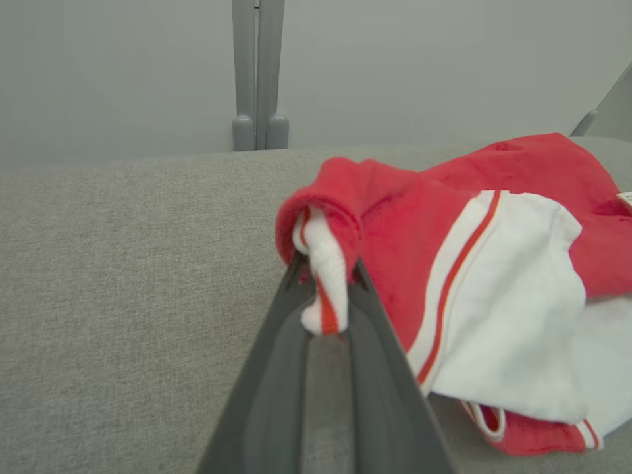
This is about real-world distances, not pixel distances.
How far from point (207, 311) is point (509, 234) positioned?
16.2cm

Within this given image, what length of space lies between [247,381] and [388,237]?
7.6cm

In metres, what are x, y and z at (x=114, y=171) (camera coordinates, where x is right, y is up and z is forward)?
(-0.167, 0.055, 0.263)

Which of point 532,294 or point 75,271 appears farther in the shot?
point 75,271

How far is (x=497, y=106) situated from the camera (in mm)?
760

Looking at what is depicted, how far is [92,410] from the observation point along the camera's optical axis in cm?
14.3

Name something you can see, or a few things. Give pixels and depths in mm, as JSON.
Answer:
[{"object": "grey metal post", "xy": [257, 73], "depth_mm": 530}]

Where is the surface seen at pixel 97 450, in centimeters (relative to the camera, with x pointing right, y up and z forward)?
(-9.3, -9.1, 13.4)

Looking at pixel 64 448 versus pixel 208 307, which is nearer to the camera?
pixel 64 448

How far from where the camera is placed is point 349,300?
7.6 centimetres

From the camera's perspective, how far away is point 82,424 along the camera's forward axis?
139 mm

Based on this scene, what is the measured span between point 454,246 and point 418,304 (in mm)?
33

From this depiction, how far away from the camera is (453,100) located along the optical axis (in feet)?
2.307

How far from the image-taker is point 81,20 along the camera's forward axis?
0.400m

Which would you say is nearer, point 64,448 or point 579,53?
point 64,448

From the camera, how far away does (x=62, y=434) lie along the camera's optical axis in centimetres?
13.6

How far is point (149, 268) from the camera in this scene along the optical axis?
0.195 m

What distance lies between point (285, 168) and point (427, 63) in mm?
494
